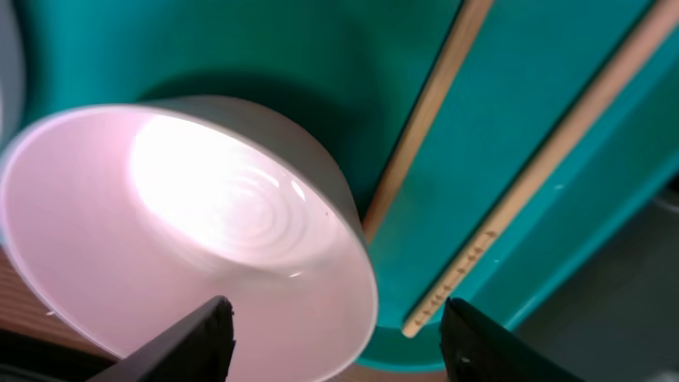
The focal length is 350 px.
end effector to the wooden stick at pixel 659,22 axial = 3.8 cm
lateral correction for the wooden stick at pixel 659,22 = right
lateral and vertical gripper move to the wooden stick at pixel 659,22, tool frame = right 9.3 cm / up 7.4 cm
